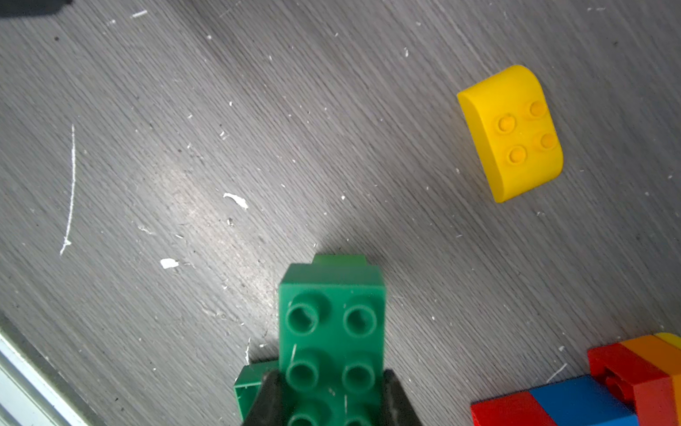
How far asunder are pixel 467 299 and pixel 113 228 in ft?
0.733

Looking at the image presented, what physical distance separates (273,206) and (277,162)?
0.024 m

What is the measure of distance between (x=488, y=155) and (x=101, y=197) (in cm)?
22.8

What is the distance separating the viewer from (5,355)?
200mm

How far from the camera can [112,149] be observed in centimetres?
17.8

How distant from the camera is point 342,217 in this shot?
177mm

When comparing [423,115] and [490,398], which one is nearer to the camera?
[423,115]

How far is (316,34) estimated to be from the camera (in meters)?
0.164

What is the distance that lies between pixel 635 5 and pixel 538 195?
10.0cm

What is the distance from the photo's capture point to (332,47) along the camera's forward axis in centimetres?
16.5

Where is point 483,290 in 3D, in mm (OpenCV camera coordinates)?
(86, 44, 180)

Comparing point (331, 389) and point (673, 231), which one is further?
point (673, 231)

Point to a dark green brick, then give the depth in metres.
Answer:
(331, 296), 0.082 metres

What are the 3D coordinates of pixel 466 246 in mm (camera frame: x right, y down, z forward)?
(74, 18, 177)

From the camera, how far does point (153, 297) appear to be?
0.190 m

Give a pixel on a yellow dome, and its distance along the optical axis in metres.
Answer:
(510, 132), 0.147 metres

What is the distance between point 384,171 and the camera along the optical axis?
173 millimetres

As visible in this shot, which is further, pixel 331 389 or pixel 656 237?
pixel 656 237

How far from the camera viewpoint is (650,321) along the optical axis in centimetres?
17.9
